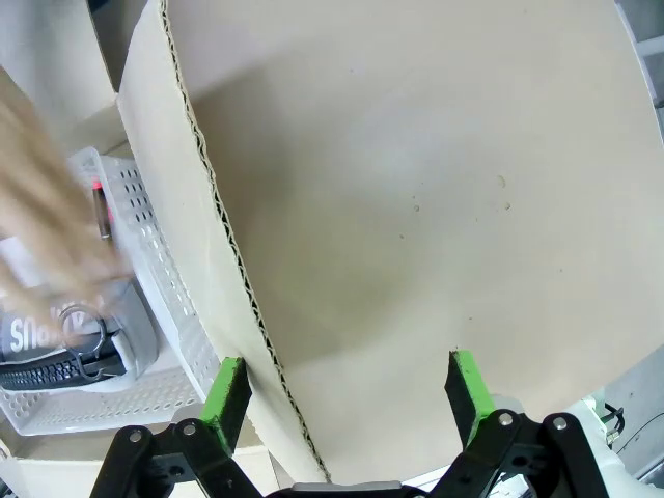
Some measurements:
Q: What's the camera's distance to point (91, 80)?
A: Point (91, 80) lies at roughly 0.174 meters from the camera.
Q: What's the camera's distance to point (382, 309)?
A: Point (382, 309) lies at roughly 0.324 meters from the camera.
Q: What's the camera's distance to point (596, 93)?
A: Point (596, 93) lies at roughly 0.267 meters from the camera.
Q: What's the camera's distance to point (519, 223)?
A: Point (519, 223) lies at roughly 0.302 meters from the camera.
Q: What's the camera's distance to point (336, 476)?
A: Point (336, 476) lies at roughly 0.383 meters from the camera.
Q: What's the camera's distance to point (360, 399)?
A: Point (360, 399) lies at roughly 0.351 meters from the camera.
